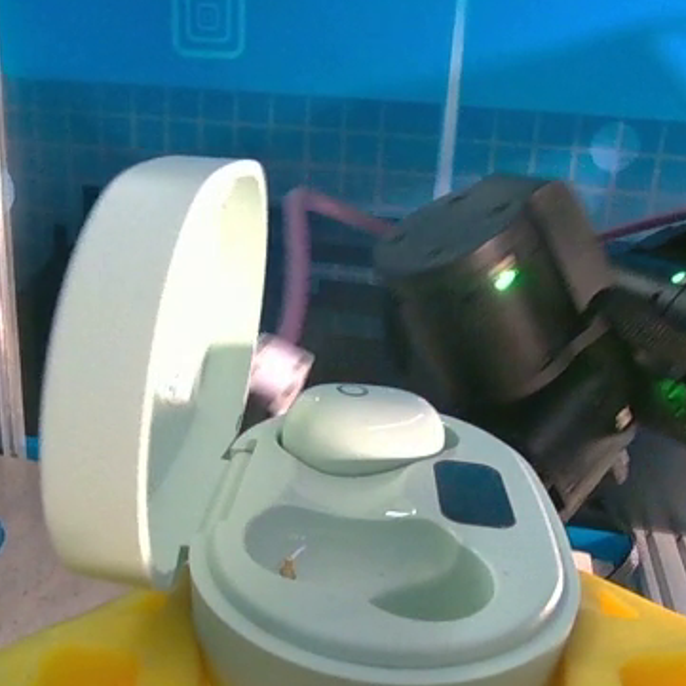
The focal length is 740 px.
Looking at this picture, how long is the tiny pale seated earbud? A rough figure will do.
about 21 mm
